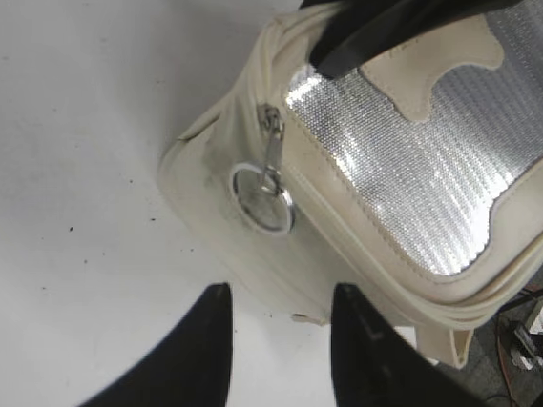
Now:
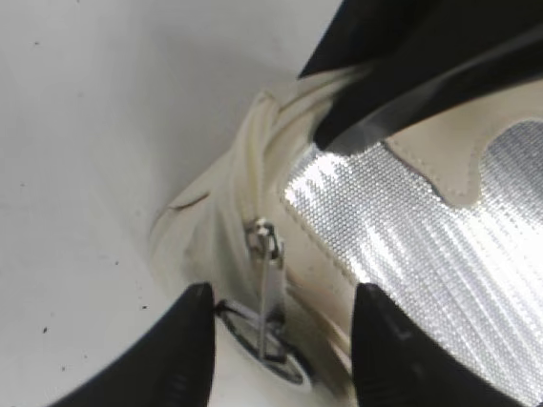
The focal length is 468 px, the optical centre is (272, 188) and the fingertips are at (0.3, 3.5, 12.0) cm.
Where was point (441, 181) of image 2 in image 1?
[401, 102]
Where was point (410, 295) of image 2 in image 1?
[376, 181]
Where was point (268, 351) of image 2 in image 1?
[265, 188]
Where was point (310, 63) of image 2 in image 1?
[307, 1]
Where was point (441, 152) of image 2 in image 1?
[401, 80]
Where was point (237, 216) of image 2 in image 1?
[253, 101]
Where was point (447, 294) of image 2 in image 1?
[402, 183]
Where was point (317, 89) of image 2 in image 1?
[312, 16]
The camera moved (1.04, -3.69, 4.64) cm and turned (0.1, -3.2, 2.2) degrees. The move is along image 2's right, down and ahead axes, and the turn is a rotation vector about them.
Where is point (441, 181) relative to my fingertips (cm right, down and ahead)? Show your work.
In image 1: (401, 102)
Lens distortion: small
Corrected for the turn = (401, 102) rotated by (-0.1, 3.2, -2.2) degrees = (426, 96)
Parallax in y = 96 - 181 = -85 px
Pixels from centre = 96 - 188 = -92 px
Depth = (focal length * move down - pixels from centre * move ahead) / parallax = (468 * (-3.69) - (-92) * 4.64) / (-85) = (-1726.92 - (-426.88)) / (-85) = -1300.04 / (-85) = 15.3 cm
Right of the camera = (x - centre x) * depth / focal length = (441 - 272) * 15.3 / 468 = 5.5 cm
Down from the camera = (y - centre y) * depth / focal length = (181 - 188) * 15.3 / 468 = -0.2 cm
From the fingertips = (right, down, depth) - fingertips = (5.5, -0.2, 15.3) - (0.3, 3.5, 12.0) = (5.2, -3.7, 3.3) cm
Between the fingers? no
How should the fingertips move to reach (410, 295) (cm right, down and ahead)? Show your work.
In image 1: (376, 181)
Lens distortion: small
Corrected for the turn = (376, 181) rotated by (-0.1, 3.2, -2.2) degrees = (403, 177)
Parallax in y = 177 - 295 = -118 px
Pixels from centre = 177 - 188 = -11 px
Depth = (focal length * move down - pixels from centre * move ahead) / parallax = (468 * (-3.69) - (-11) * 4.64) / (-118) = (-1726.92 - (-51.04)) / (-118) = -1675.88 / (-118) = 14.2 cm
Right of the camera = (x - centre x) * depth / focal length = (410 - 272) * 14.2 / 468 = 4.2 cm
Down from the camera = (y - centre y) * depth / focal length = (295 - 188) * 14.2 / 468 = 3.2 cm
From the fingertips = (right, down, depth) - fingertips = (4.2, 3.2, 14.2) - (0.3, 3.5, 12.0) = (3.9, -0.3, 2.2) cm
Between the fingers? no
